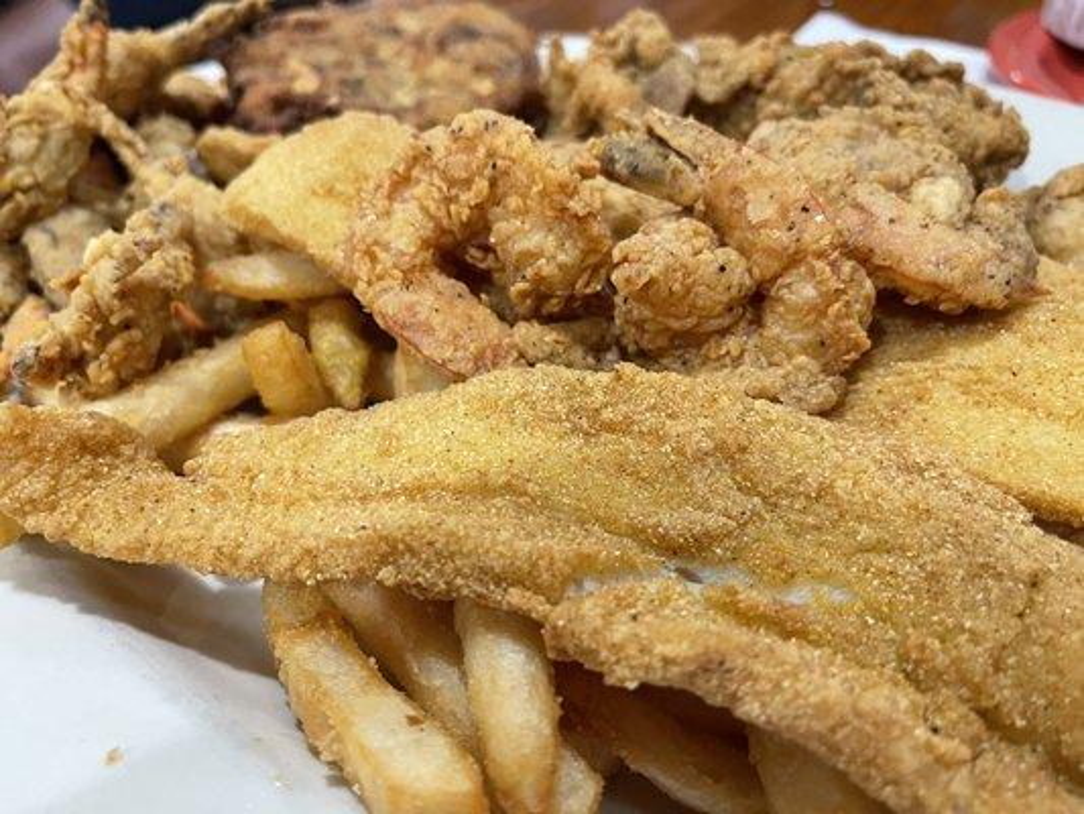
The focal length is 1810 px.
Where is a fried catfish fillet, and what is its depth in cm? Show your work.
Location: (316, 184)
Opposite edges: (247, 233), (403, 125)
Size in the image = √((403 − 247)² + (233 − 125)²) = 190 px
Physical size ≈ 4.5 cm
Distance = focal length × physical size ÷ size in the image = 1810 × 4.5 ÷ 190 = 42.9 cm
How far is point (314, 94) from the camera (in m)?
0.506
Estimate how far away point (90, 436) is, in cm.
37.7
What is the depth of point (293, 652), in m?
0.356
